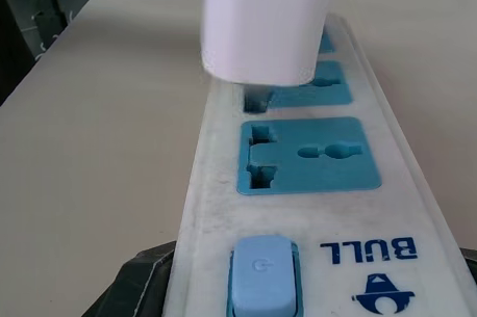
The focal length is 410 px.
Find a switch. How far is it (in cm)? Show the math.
Position in the image: (261, 280)
Edges: (228, 281), (296, 281)
Apparent size = 296 - 228 = 68 px
Real size ~ 1.1 cm
Distance = focal length * real size / apparent size = 410 * 1.1 / 68 = 6.6 cm
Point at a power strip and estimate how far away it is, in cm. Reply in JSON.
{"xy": [308, 247], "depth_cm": 7.7}
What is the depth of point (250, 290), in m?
0.067
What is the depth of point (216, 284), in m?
0.071
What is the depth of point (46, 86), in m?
0.207
